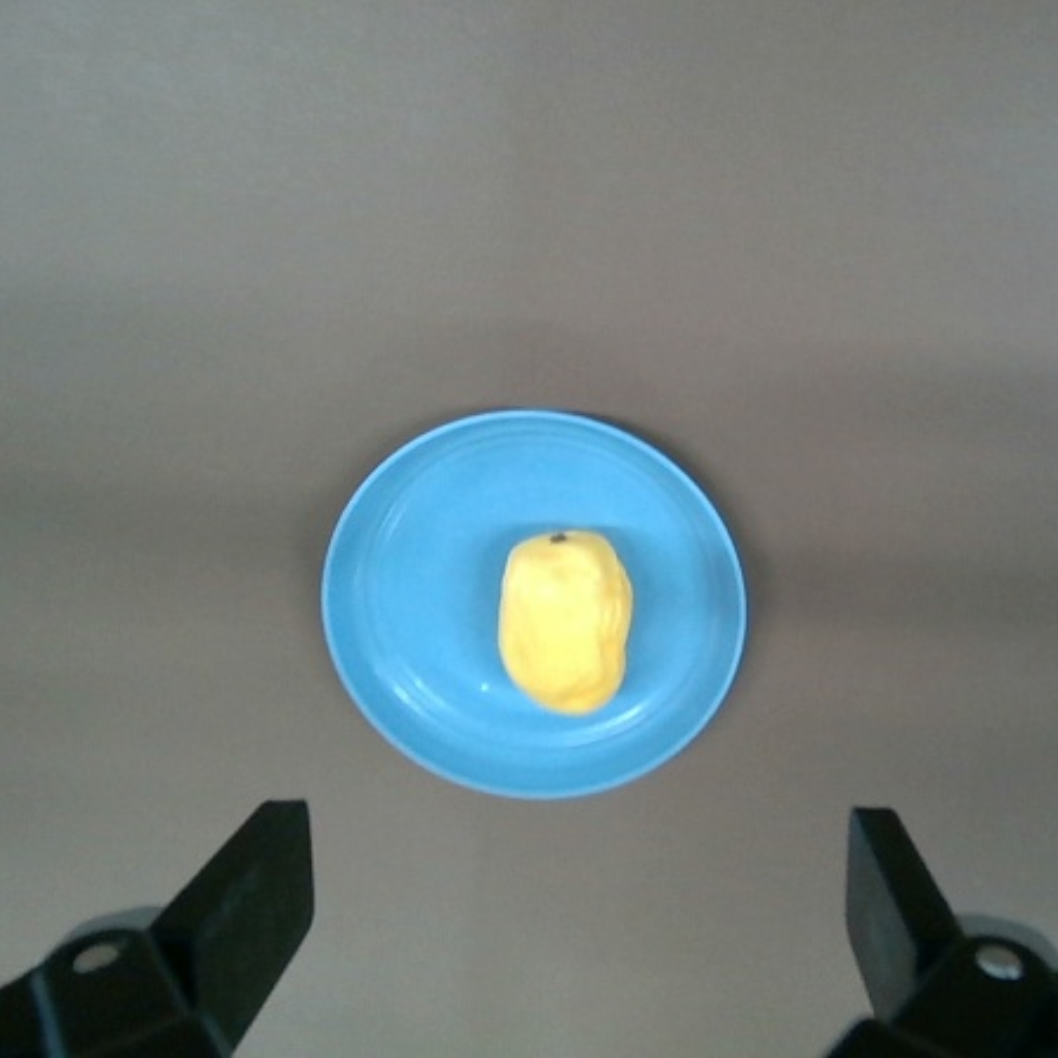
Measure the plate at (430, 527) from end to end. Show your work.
Real size ~ 19.8 cm
Edges: (322, 604), (745, 604)
Apparent size = 745 - 322 = 423 px
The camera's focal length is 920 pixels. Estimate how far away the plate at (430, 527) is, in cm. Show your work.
Distance from the camera = focal length * real size / apparent size = 920 * 19.8 / 423 = 43.1 cm
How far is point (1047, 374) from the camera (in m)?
0.412
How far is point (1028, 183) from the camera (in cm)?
38.7
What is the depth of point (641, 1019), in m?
0.526
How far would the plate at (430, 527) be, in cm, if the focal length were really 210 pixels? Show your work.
Distance from the camera = focal length * real size / apparent size = 210 * 19.8 / 423 = 9.8 cm
